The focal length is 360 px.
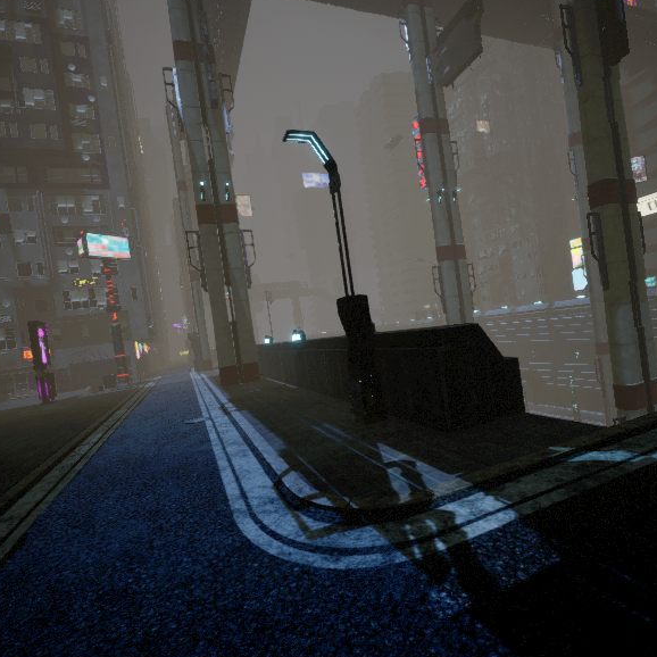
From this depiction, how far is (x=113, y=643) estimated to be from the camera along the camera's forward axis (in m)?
2.79

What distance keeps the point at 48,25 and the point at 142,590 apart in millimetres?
48975

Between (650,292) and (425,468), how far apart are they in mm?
47753

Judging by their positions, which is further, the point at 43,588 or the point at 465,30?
the point at 465,30

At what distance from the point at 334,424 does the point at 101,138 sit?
40.8 metres

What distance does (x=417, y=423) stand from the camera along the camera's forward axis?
307 inches

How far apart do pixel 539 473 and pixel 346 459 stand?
287 cm

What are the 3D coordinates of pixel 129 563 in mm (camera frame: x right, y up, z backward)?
(-2216, -2609, -3890)

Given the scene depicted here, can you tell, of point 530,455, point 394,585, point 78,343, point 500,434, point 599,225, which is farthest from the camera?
point 78,343

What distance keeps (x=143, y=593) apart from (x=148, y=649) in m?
0.76

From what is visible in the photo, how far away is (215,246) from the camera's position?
65.9 ft

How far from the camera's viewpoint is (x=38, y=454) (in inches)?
372

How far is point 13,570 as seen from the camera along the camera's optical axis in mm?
4028

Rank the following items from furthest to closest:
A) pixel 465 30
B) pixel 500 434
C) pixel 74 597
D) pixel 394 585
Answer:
1. pixel 465 30
2. pixel 500 434
3. pixel 74 597
4. pixel 394 585

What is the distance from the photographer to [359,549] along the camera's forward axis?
365cm

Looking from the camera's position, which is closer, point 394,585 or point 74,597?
point 394,585

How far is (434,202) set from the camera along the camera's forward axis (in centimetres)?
2610

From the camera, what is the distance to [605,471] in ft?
15.4

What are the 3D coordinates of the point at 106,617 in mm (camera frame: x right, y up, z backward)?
(-1970, -2565, -3086)

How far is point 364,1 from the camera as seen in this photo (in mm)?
31242

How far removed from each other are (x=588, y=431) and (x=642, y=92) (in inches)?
2461

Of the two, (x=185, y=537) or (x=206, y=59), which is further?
(x=206, y=59)

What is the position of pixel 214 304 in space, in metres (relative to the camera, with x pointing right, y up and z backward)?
(-6.33, 1.30, -19.89)
